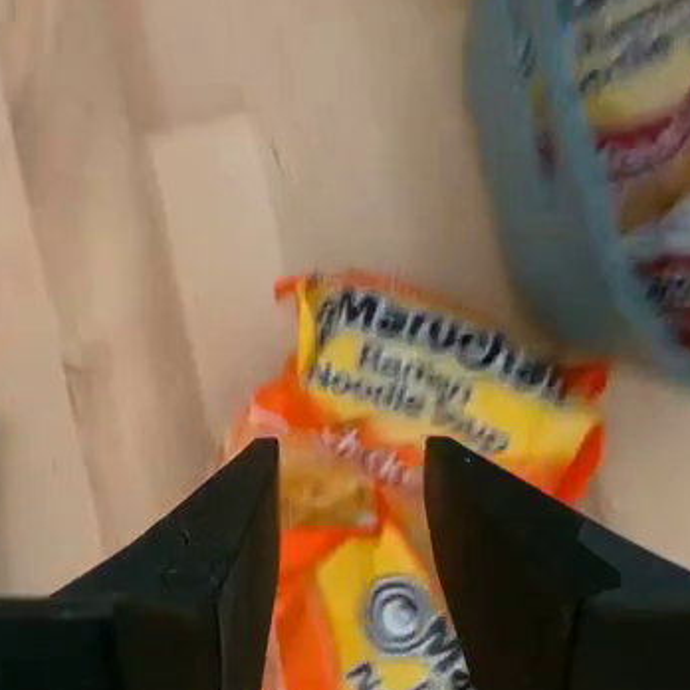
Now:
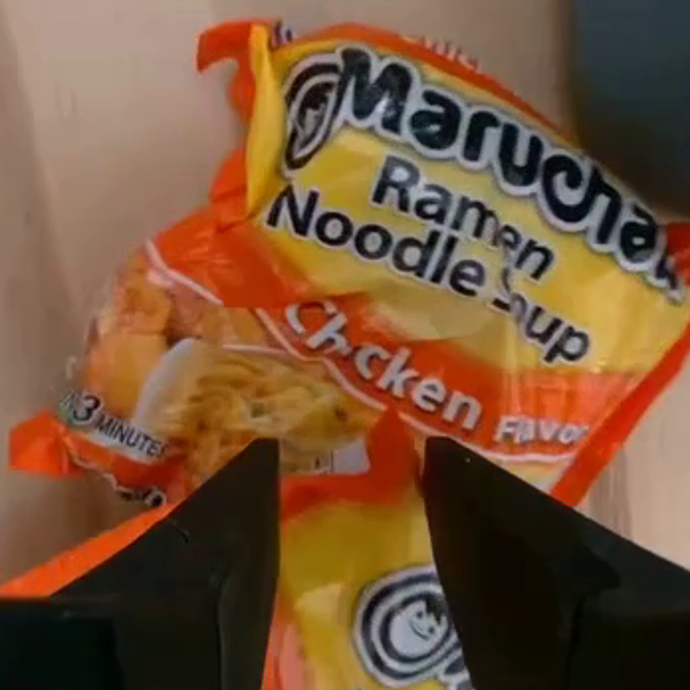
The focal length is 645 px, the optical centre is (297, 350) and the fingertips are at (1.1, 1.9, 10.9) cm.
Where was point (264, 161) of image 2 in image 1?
[305, 350]
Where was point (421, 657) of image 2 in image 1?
[405, 638]
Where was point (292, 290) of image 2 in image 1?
[324, 418]
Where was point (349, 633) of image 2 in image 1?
[360, 621]
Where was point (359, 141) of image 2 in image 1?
[349, 336]
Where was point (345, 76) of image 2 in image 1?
[341, 303]
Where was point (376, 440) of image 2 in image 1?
[376, 507]
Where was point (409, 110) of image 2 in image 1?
[376, 318]
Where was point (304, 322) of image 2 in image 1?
[333, 436]
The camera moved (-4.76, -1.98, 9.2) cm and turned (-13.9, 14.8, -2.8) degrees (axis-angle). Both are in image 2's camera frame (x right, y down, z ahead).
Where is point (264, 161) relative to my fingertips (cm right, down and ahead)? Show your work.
Same point in image 1: (305, 350)
Lens distortion: small
With the camera's turn undone = (305, 350) rotated by (13.9, -14.8, 2.8) degrees = (136, 183)
Shift in x = 136 - 264 = -128 px
Pixels from centre = 136 - 297 = -161 px
Depth = (focal length * move right - pixels from centre * move ahead) / shift = (645 * (-4.76) - (-161) * 9.2) / (-128) = (-3070.2 - (-1481.2)) / (-128) = -1589 / (-128) = 12.4 cm
Right of the camera = (x - centre x) * depth / focal length = (264 - 297) * 12.4 / 645 = -0.6 cm
Down from the camera = (y - centre y) * depth / focal length = (161 - 350) * 12.4 / 645 = -3.6 cm
Offset = (right, down, depth) - fingertips = (-0.6, -3.6, 12.4) - (1.1, 1.9, 10.9) = (-1.7, -5.5, 1.5) cm
Between the fingers? no
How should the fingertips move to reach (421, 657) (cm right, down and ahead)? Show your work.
Same point in image 1: (405, 638)
Lens distortion: small
With the camera's turn undone = (405, 638) rotated by (13.9, -14.8, 2.8) degrees = (225, 464)
Shift in x = 225 - 421 = -196 px
Pixels from centre = 225 - 297 = -72 px
Depth = (focal length * move right - pixels from centre * move ahead) / shift = (645 * (-4.76) - (-72) * 9.2) / (-196) = (-3070.2 - (-662.4)) / (-196) = -2407.8 / (-196) = 12.3 cm
Right of the camera = (x - centre x) * depth / focal length = (421 - 297) * 12.3 / 645 = 2.4 cm
Down from the camera = (y - centre y) * depth / focal length = (657 - 350) * 12.3 / 645 = 5.9 cm
Offset = (right, down, depth) - fingertips = (2.4, 5.9, 12.3) - (1.1, 1.9, 10.9) = (1.3, 4.0, 1.4) cm
Between the fingers? no
